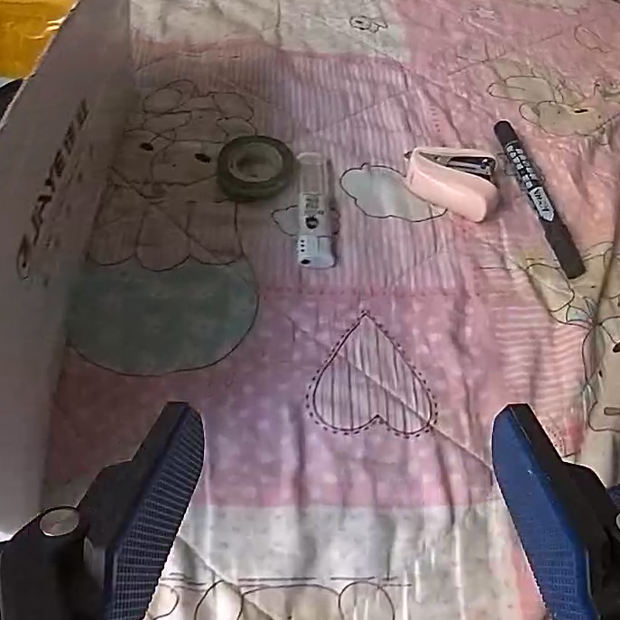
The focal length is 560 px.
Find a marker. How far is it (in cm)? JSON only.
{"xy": [538, 198], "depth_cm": 35.2}
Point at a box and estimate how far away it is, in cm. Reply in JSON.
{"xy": [5, 243], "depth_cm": 17.9}
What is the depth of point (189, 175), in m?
0.33
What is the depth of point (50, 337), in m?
0.23
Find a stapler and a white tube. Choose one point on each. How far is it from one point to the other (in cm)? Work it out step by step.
Stapler: pixel (454, 181), depth ≈ 33.2 cm
White tube: pixel (317, 213), depth ≈ 32.1 cm
Gap across the image ≈ 8.5 cm
Depth gap = 33.2 - 32.1 = 1.1 cm
Straight-line distance = √(gap across the image² + depth gap²) = √(8.5² + 1.1²) = 8.6 cm
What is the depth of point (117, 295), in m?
0.28
